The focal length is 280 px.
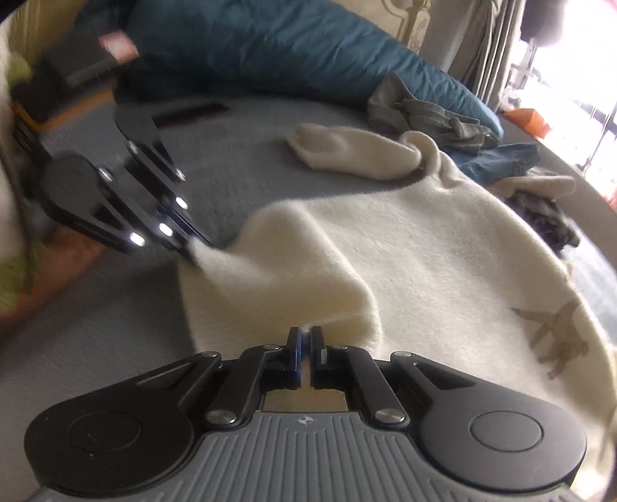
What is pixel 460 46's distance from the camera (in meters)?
1.12

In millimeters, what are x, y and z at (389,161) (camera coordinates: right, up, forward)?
(117, 146, 377)

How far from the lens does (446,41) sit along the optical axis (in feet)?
3.76

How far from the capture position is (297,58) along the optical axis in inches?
20.98

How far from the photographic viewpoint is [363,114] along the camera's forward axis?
633 millimetres

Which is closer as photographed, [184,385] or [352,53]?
[184,385]

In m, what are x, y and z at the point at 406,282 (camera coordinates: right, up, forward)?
(0.090, -0.016, 0.248)

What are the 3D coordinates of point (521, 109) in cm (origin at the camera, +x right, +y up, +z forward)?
(132.3, 95.2, 120.1)

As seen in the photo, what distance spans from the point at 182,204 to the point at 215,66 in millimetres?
494

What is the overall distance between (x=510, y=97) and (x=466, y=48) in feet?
1.55

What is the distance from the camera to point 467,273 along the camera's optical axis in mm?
268

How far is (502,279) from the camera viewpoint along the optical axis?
26.5 cm

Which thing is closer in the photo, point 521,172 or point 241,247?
point 241,247

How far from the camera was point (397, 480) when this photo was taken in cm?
3.9

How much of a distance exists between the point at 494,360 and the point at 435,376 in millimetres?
189

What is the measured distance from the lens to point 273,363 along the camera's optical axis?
0.10 m

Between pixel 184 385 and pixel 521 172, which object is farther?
pixel 521 172

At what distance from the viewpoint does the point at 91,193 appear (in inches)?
5.69

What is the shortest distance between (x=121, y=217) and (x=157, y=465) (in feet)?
0.56

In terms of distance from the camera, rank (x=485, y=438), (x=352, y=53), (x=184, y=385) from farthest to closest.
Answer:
(x=352, y=53) > (x=184, y=385) > (x=485, y=438)

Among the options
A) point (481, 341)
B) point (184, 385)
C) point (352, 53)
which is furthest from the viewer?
point (352, 53)

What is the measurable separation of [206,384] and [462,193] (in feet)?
1.26

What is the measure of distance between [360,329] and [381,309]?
0.282ft
